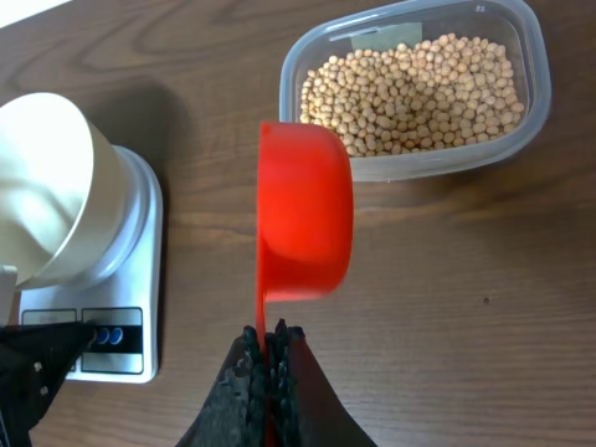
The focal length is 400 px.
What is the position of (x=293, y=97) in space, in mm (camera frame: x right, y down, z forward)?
(-4, -89, 285)

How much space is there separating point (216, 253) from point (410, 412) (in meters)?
0.190

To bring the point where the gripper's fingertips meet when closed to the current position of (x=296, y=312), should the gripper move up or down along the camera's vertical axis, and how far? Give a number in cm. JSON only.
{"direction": "down", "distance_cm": 3.5}

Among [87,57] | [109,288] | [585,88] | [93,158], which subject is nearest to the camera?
[93,158]

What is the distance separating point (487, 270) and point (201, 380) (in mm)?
231

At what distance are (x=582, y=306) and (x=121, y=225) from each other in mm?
337

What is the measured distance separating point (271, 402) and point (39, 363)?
0.941ft

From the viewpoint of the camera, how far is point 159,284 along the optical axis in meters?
0.355

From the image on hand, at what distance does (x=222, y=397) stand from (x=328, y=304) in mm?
247

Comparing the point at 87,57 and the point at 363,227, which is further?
the point at 87,57

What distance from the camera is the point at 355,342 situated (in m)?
0.299

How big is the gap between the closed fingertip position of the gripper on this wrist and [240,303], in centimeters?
24.1

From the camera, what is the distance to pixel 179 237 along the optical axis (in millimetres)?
362

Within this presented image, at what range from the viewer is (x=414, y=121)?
272 mm

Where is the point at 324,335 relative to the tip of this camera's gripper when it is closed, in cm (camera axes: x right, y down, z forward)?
(2.9, 5.0, 21.2)

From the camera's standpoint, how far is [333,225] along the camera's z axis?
3.77 inches

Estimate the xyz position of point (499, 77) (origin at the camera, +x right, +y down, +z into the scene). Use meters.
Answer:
(0.128, -0.093, 0.270)

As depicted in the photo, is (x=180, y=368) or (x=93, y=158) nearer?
(x=93, y=158)

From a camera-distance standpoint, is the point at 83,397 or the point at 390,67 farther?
the point at 83,397

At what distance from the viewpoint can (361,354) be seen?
0.296 m

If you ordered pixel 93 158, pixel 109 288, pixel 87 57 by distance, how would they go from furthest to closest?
pixel 87 57, pixel 109 288, pixel 93 158

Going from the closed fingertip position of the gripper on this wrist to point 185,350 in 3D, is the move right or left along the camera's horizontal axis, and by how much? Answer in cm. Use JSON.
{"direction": "left", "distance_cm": 8.5}

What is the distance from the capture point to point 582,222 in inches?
11.07

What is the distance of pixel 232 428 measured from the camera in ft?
0.198

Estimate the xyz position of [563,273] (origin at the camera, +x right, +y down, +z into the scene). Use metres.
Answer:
(0.170, 0.032, 0.277)

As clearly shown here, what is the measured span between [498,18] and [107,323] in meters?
0.371

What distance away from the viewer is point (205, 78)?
1.313 feet
